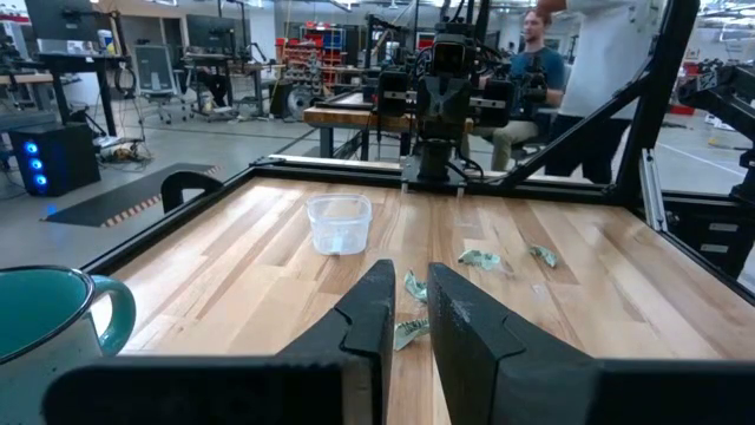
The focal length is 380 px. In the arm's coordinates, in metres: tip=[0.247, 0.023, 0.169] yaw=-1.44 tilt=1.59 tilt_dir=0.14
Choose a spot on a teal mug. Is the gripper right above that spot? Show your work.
Teal mug: at (51, 342)
Spot straight below the gripper: below the picture
Gap right in the picture ~ -0.192 m
Gap up in the picture ~ 0.076 m
Picture right, in the arm's axes = (cos(yaw), sin(yaw)) = (cos(-1.44), sin(-1.44)) = (0.130, -0.991)
Picture up, in the arm's axes = (-sin(yaw), cos(yaw)) = (0.991, 0.130)
Move = gap right * picture right + gap up * picture up = -0.192 * (0.130, -0.991) + 0.076 * (0.991, 0.130) = (0.050, 0.200) m
Target = tip + move = (0.247, 0.023) + (0.050, 0.200) = (0.297, 0.223) m
Distance to move = sqrt(0.050**2 + 0.200**2) = 0.206 m
Lined up (within 0.02 m)? 0.206 >= 0.02, so no
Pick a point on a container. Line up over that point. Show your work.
Container: at (336, 235)
Spot straight below the gripper: below the picture
Gap right in the picture ~ -0.066 m
Gap up in the picture ~ 0.357 m
Picture right, in the arm's axes = (cos(yaw), sin(yaw)) = (cos(-1.44), sin(-1.44)) = (0.130, -0.991)
Picture up, in the arm's axes = (-sin(yaw), cos(yaw)) = (0.991, 0.130)
Move = gap right * picture right + gap up * picture up = -0.066 * (0.130, -0.991) + 0.357 * (0.991, 0.130) = (0.345, 0.112) m
Target = tip + move = (0.247, 0.023) + (0.345, 0.112) = (0.592, 0.135) m
Distance to move = sqrt(0.345**2 + 0.112**2) = 0.363 m
Lined up before the move (within 0.02 m)? 0.363 >= 0.02, so no
